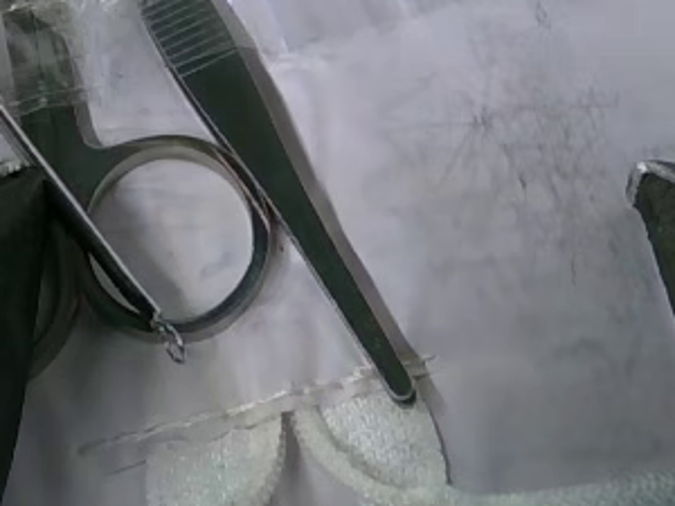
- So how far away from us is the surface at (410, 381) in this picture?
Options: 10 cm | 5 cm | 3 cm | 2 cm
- 10 cm
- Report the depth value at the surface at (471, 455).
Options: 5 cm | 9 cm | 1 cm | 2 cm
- 9 cm
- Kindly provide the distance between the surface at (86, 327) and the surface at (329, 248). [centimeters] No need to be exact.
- 3 cm
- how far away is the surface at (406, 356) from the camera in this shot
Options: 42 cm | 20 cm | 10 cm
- 10 cm
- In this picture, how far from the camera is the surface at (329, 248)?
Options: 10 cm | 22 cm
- 10 cm
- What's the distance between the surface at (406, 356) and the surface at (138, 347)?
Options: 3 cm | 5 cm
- 3 cm
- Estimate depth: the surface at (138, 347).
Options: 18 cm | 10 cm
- 10 cm
